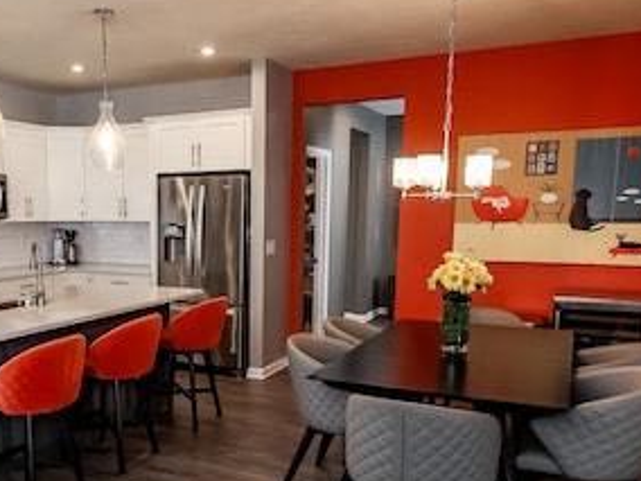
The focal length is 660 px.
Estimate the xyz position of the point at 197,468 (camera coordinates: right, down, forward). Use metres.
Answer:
(-0.72, 1.34, 3.69)

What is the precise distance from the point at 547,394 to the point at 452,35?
3001mm

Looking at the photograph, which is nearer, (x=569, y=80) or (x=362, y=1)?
(x=362, y=1)

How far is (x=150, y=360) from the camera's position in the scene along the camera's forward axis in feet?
12.1

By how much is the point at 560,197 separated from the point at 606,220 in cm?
35

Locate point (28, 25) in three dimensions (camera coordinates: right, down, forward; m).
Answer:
(-1.95, -1.43, 4.24)

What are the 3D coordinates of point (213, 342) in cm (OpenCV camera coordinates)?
(-73, 69, 434)

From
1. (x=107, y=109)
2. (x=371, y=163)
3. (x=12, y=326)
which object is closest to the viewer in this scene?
(x=12, y=326)

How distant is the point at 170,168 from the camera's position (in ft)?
19.3

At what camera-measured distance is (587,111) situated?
5.50 meters

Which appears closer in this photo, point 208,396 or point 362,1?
point 362,1

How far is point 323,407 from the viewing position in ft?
10.5

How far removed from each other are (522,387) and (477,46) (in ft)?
11.3

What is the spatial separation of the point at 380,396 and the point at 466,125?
3.44m

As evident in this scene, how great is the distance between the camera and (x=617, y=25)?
17.0 feet

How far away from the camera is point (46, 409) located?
9.49ft

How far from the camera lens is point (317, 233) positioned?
7.34 m

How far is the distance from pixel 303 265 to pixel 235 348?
1.29 meters

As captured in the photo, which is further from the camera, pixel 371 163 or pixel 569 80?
pixel 371 163

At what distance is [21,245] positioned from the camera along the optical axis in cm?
640

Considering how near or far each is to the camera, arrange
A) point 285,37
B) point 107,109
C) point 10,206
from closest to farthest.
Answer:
point 107,109 < point 285,37 < point 10,206

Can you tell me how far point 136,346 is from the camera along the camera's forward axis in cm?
354

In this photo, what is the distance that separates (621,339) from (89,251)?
494 centimetres
